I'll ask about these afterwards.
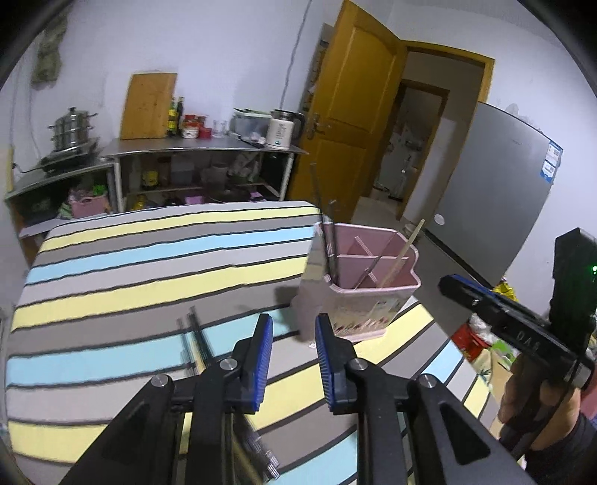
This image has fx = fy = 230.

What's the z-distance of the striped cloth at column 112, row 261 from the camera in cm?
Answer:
31.1
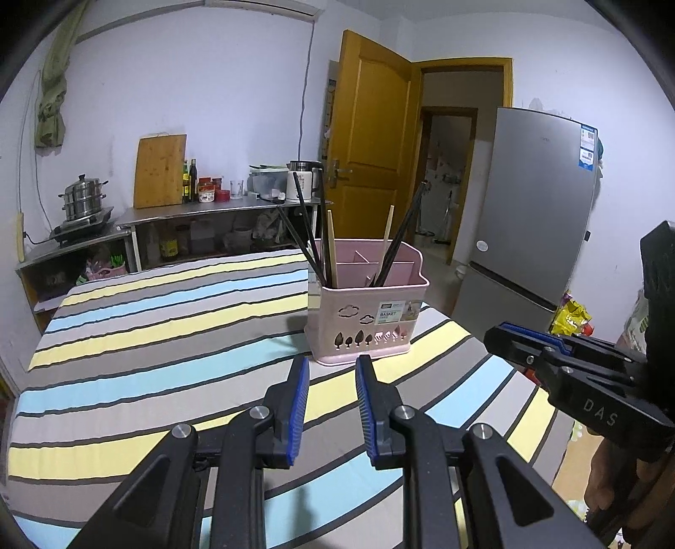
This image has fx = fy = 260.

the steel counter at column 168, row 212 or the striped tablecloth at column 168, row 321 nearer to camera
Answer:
striped tablecloth
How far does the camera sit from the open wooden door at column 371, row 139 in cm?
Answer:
151.5
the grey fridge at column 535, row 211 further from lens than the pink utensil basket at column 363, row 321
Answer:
Yes.
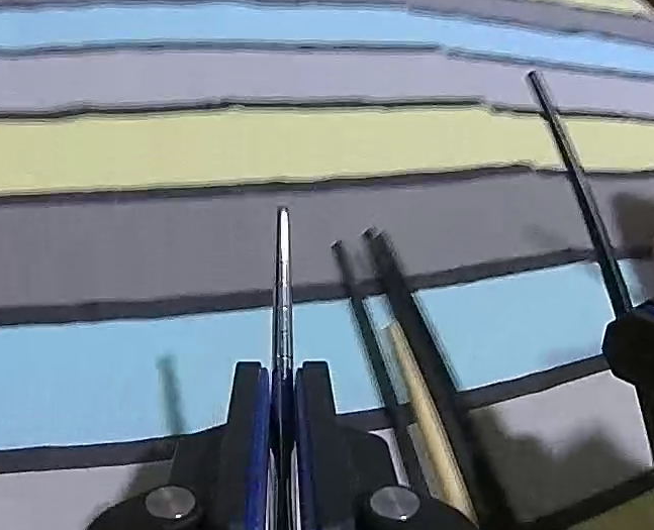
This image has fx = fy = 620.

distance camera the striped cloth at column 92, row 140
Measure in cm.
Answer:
24.1
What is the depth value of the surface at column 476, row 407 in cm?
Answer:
20.6
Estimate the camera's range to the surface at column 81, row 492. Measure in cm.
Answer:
15.8
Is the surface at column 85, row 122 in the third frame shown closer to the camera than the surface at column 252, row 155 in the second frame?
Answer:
Yes.
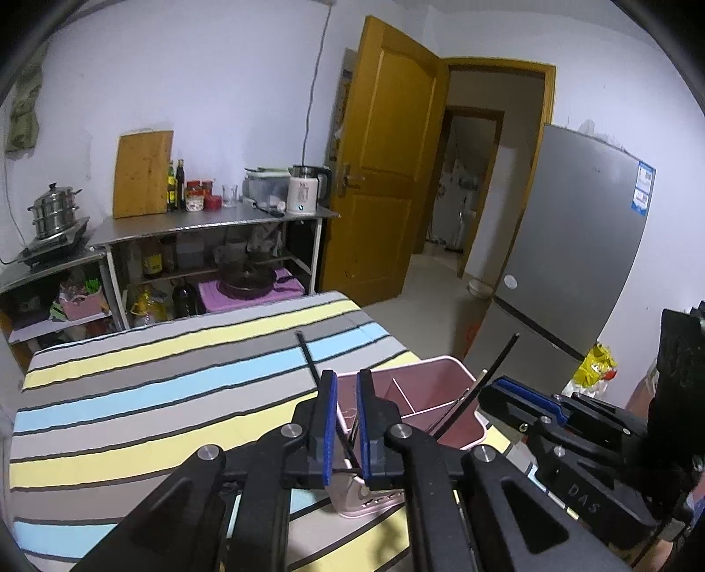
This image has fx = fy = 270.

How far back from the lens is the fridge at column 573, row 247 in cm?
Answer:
69.3
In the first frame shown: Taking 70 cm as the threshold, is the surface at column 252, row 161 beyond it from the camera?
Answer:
Yes.
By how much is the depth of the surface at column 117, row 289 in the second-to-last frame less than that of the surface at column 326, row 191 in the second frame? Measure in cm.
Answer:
130.5
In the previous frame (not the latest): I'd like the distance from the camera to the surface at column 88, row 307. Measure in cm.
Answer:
19.5
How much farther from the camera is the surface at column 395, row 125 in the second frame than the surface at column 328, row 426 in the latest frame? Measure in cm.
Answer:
148.2
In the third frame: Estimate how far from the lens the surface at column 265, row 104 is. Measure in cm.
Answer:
27.9
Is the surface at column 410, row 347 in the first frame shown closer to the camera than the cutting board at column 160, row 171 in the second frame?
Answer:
Yes.
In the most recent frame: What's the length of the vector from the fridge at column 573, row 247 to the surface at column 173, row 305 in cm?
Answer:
192.8
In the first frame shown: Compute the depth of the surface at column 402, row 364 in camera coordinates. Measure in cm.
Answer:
29.6
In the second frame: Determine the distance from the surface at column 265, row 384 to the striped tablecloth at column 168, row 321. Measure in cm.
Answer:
21.2
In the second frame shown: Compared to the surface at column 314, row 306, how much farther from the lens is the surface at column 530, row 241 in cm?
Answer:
48.0
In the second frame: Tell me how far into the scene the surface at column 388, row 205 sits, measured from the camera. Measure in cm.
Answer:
188.3
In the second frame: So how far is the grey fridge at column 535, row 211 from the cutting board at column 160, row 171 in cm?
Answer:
188.3
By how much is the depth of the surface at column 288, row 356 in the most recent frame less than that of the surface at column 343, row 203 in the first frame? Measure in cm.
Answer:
155.8
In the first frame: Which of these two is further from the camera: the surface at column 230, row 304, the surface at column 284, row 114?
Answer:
surface at column 284, row 114
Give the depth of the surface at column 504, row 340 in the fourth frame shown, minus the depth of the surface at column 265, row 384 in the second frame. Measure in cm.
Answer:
72.2
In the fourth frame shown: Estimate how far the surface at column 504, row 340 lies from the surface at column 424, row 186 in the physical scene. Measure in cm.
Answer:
126.0
